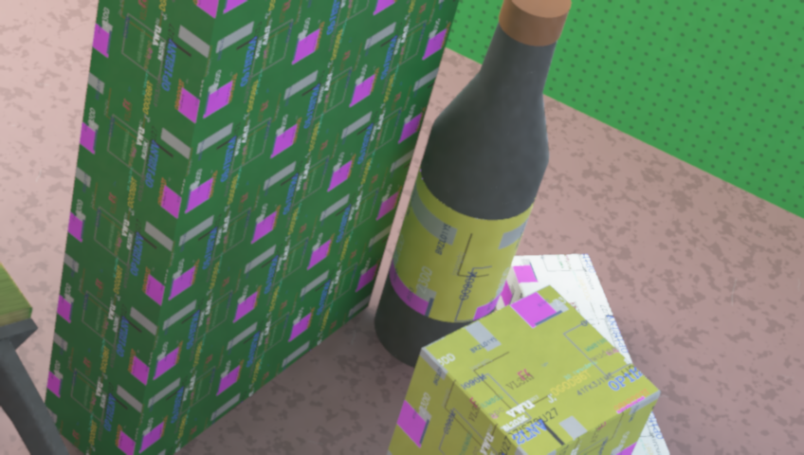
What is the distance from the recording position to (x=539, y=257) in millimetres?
1059

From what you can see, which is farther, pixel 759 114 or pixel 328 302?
pixel 759 114

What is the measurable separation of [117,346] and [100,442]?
0.228 feet

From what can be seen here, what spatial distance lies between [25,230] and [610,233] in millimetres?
336

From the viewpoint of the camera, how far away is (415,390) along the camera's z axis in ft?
2.581

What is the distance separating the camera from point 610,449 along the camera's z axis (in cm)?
79.0

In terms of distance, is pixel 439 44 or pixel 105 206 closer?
pixel 105 206

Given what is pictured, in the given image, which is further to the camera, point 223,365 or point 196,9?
point 223,365

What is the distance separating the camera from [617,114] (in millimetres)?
1276

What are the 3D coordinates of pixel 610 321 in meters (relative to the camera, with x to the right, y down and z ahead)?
(0.110, 0.050, 1.036)

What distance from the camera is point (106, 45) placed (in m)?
0.784

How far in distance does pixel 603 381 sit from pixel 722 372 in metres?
0.314

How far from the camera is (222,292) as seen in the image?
88.9 centimetres

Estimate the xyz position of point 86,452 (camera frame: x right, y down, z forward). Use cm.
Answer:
(-15.2, 10.9, 94.3)

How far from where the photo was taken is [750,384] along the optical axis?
107.6cm

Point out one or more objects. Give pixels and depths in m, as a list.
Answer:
- bottle [473, 188]: 0.940 m

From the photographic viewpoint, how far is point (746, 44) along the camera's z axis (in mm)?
1202

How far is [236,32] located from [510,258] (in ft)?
0.915
